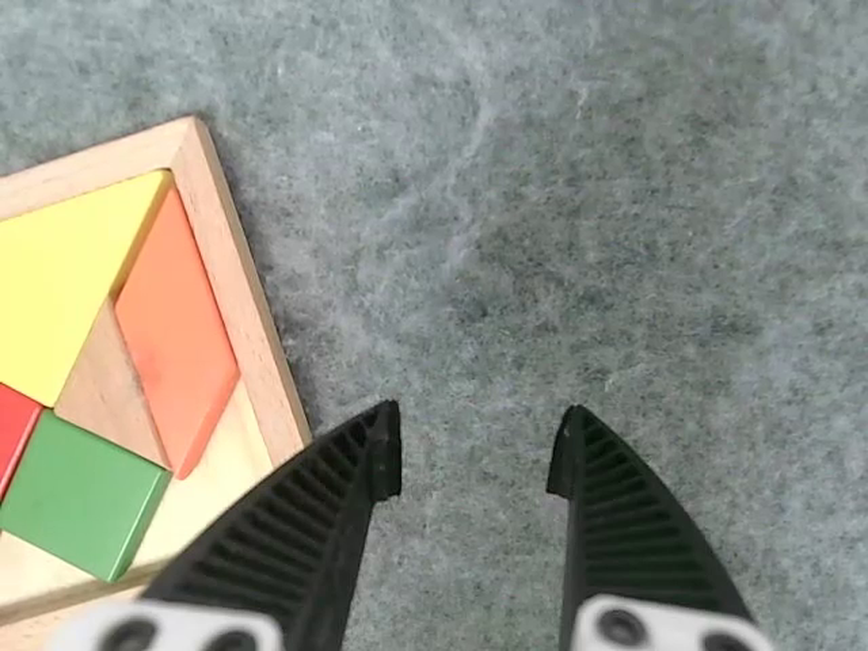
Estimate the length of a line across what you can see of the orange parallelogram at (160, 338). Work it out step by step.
Actual size ≈ 2.8 cm
Edge pixels: (127, 350), (222, 317)
Size in the image = sqrt((222 - 127)^2 + (350 - 317)^2) = 101 px
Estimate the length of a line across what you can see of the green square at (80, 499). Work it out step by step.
Actual size ≈ 3.8 cm
Edge pixels: (52, 554), (111, 441)
Size in the image = sqrt((111 - 52)^2 + (554 - 441)^2) = 127 px
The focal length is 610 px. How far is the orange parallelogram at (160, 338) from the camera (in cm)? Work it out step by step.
Depth = focal length * actual size / size in the image = 610 * 2.8 / 101 = 16.9 cm
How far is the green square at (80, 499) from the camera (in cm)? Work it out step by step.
Depth = focal length * actual size / size in the image = 610 * 3.8 / 127 = 18.3 cm
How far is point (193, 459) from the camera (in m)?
0.173
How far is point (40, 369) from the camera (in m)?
0.168
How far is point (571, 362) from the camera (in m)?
0.170
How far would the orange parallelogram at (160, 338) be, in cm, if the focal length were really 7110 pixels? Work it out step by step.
Depth = focal length * actual size / size in the image = 7110 * 2.8 / 101 = 197.1 cm
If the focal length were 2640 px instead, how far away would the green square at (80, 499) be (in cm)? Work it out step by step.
Depth = focal length * actual size / size in the image = 2640 * 3.8 / 127 = 79.0 cm
